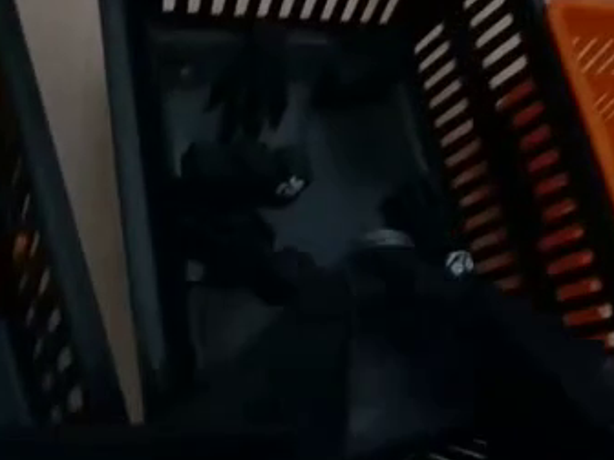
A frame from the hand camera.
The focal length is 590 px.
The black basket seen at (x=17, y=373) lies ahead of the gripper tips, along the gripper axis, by 12 mm.
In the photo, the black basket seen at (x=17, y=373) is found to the left of the gripper.
